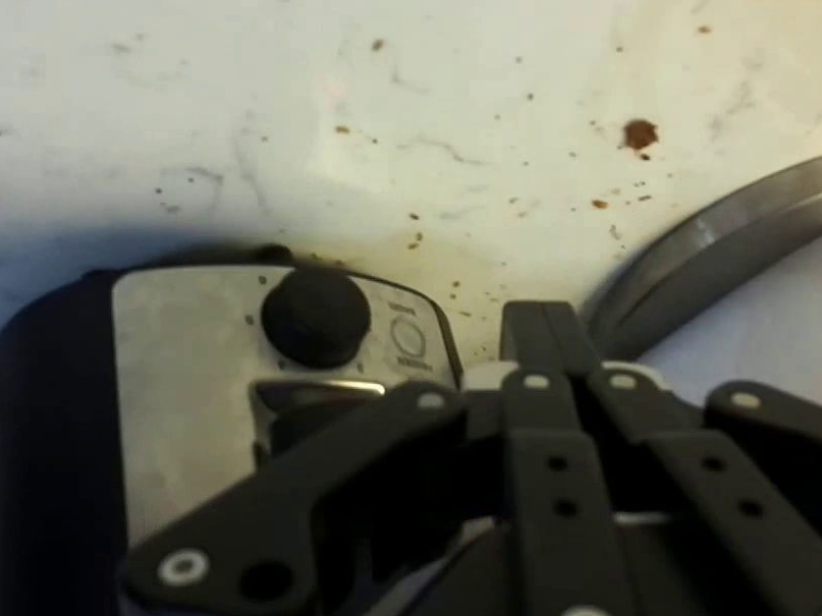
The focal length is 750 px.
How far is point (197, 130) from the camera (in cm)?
19.2
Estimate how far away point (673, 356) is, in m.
0.313
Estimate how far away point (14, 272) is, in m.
0.217
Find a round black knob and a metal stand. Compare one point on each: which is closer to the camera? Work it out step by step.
Round black knob: at (316, 316), depth: about 19.5 cm
Metal stand: at (771, 212), depth: about 26.8 cm
Comparison: 19.5 < 26.8
Answer: round black knob
